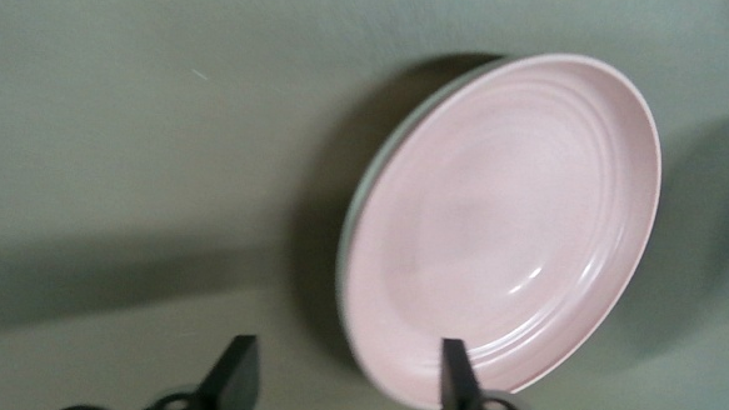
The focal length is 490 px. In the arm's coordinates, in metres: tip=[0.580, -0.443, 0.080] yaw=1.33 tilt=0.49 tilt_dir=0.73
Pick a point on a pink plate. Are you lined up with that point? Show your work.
Pink plate: at (498, 225)
Where the gripper would land: (289, 271)
Error right in the image ≈ 0.112 m
Error up in the image ≈ 0.007 m
Image right, in the arm's axes = (cos(yaw), sin(yaw)) = (cos(1.33), sin(1.33)) = (0.238, 0.971)
Image up, in the arm's axes = (-sin(yaw), cos(yaw)) = (-0.971, 0.238)
Move = error right * image right + error up * image up = 0.112 * (0.238, 0.971) + 0.007 * (-0.971, 0.238) = (0.020, 0.110) m
New position = tip + move = (0.580, -0.443) + (0.020, 0.110) = (0.600, -0.333) m
Length of the move = sqrt(0.020^2 + 0.110^2) = 0.112 m
Lined up (within 0.02 m)? 0.112 >= 0.02, so no
